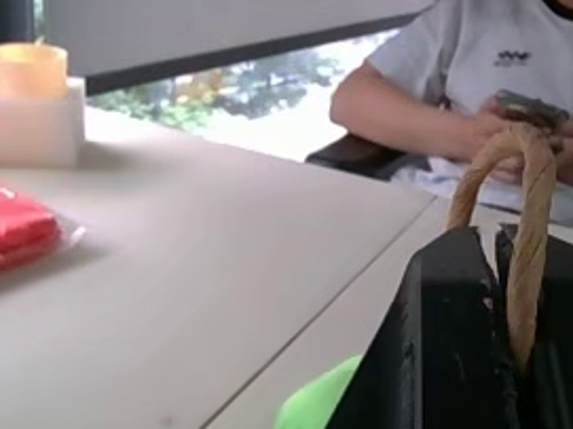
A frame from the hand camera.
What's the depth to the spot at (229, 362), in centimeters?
Roughly 47.2 centimeters.

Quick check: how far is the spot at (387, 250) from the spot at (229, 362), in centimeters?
Roughly 18.9 centimeters.

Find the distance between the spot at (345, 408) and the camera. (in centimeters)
Roughly 6.8 centimeters.

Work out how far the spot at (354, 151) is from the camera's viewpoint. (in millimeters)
Roughly 1123 millimeters.

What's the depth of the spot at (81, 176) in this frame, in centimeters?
Roughly 71.7 centimeters.

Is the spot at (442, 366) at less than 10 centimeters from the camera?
Yes.

